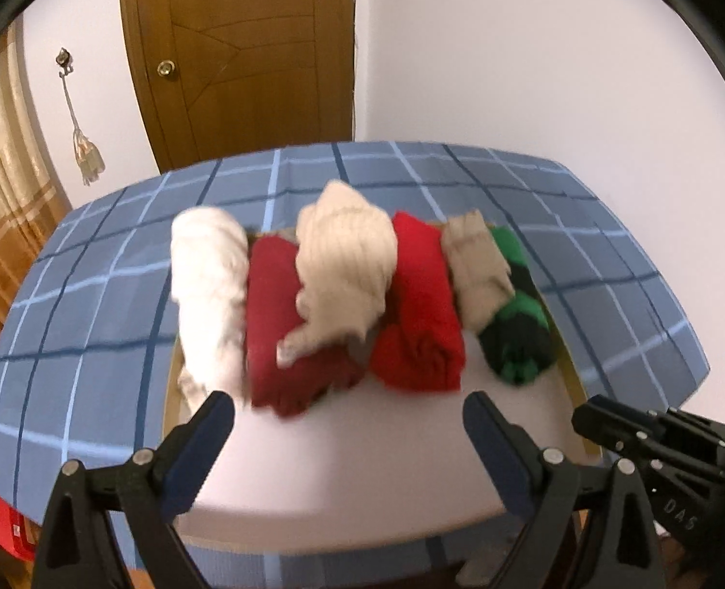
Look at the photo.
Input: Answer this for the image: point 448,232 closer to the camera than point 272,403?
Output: No
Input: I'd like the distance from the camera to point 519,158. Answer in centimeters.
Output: 52.2 centimeters
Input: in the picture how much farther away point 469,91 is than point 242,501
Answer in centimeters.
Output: 58.9 centimeters
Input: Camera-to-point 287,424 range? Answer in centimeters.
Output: 18.5 centimeters
